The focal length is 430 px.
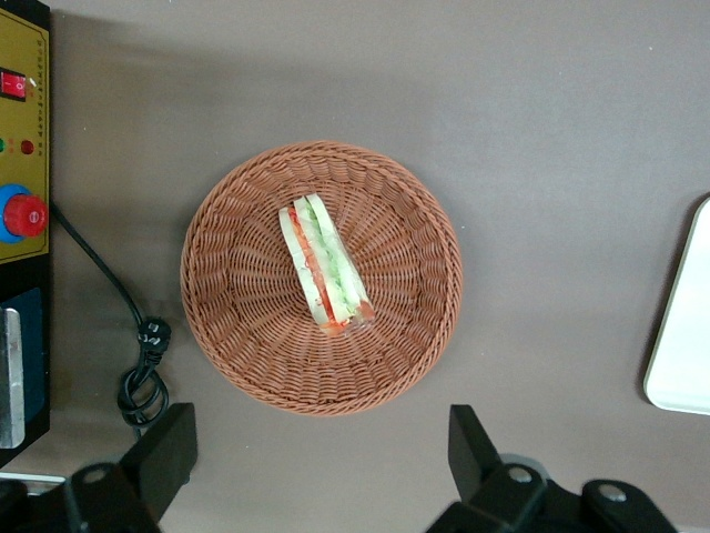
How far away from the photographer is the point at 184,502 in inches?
22.45

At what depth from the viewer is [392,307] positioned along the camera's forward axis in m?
0.491

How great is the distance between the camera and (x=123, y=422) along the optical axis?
0.546 m

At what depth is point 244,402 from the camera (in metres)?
0.537

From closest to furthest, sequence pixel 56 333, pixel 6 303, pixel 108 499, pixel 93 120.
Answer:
pixel 108 499 < pixel 6 303 < pixel 93 120 < pixel 56 333

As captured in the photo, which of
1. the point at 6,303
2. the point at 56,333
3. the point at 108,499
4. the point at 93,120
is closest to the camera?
the point at 108,499

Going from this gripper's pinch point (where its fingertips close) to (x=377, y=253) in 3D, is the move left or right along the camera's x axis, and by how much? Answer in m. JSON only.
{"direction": "right", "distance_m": 0.034}

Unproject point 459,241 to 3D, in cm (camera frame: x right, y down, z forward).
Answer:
(11.6, -3.5, 49.0)

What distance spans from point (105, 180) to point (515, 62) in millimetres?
466

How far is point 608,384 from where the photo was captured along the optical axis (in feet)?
1.720

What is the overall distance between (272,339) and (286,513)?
25.3 cm

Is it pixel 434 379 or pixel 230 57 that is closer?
pixel 230 57

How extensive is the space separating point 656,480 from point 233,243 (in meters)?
0.607

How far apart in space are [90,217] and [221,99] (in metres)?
0.204

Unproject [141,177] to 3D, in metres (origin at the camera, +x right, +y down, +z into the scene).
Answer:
(-0.243, -0.107, 0.481)

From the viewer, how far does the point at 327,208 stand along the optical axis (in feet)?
1.525

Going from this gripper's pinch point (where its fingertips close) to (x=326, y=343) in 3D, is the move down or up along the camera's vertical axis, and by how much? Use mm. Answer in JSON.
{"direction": "down", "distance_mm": 31}

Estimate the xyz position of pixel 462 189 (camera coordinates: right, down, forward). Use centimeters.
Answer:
(11.5, -9.2, 47.8)

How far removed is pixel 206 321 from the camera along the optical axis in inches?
18.34

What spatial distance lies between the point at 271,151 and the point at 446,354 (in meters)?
0.306

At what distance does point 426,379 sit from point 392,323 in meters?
0.090

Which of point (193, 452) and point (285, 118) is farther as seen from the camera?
point (285, 118)

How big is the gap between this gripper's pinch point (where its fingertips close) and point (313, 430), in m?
0.410

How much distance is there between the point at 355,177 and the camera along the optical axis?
446 millimetres

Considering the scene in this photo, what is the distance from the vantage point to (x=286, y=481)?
0.561 metres

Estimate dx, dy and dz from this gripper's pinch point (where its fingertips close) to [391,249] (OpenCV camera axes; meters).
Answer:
(0.049, -0.078, 0.313)

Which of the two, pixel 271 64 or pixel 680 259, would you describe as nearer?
pixel 271 64
